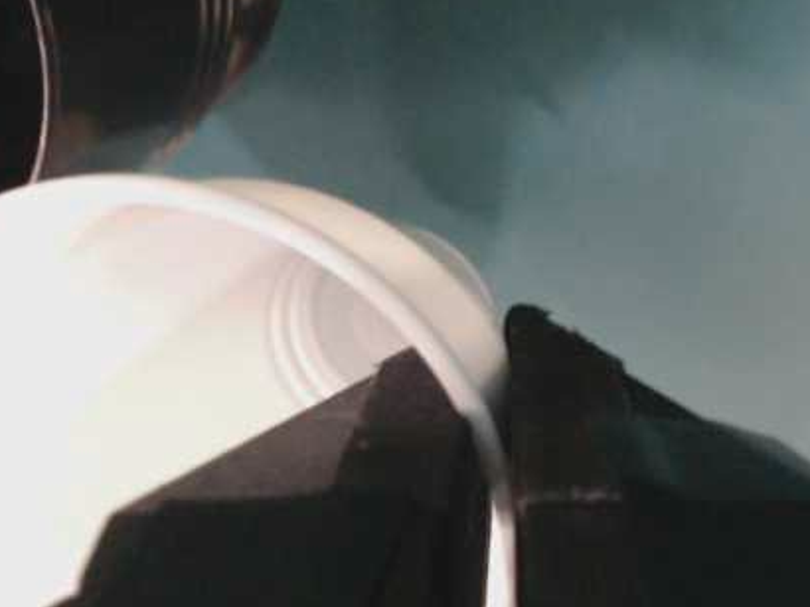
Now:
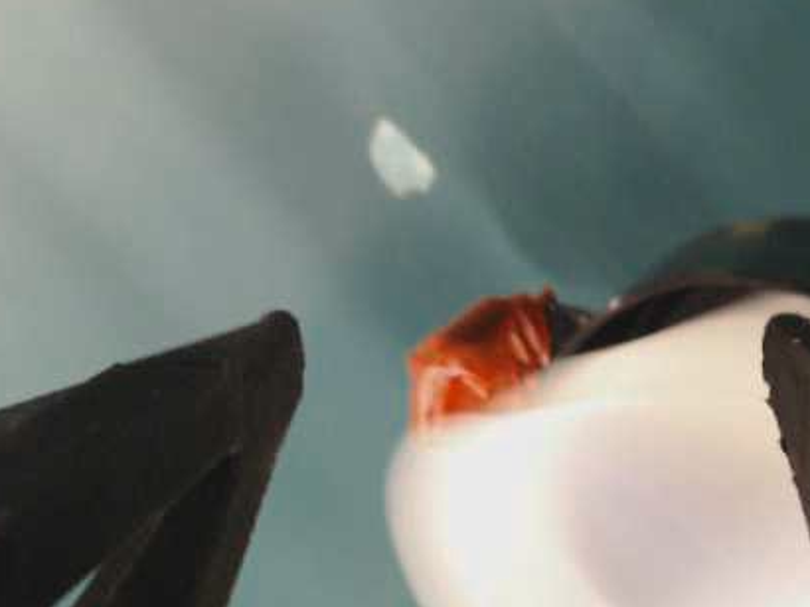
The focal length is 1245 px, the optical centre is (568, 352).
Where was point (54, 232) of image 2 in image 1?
out of view
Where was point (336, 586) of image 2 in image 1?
out of view
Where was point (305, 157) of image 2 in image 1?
out of view
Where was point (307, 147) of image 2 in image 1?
out of view
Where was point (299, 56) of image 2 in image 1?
out of view
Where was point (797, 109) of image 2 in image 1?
out of view
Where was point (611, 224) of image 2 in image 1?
out of view
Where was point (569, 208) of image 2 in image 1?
out of view
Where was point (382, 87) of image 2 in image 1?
out of view
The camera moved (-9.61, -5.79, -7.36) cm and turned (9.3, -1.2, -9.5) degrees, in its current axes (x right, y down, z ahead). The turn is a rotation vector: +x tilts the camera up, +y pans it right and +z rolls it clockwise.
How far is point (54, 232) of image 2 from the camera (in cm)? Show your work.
In image 1: out of view, so can't triangulate
Estimated depth ≈ 32.7 cm
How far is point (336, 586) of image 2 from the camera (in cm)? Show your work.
In image 1: out of view, so can't triangulate
Estimated depth ≈ 33.1 cm
